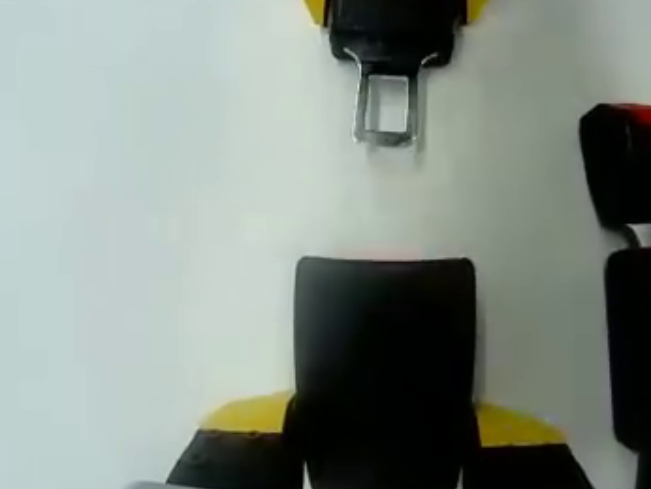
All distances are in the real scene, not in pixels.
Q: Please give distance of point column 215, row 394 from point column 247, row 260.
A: 5.0 centimeters.
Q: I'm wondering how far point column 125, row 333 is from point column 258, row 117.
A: 10.0 centimeters.
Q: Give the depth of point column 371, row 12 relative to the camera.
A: 12.9 centimeters.
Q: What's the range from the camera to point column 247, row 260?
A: 13.9 centimeters.
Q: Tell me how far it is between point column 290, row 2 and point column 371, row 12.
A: 4.9 centimeters.
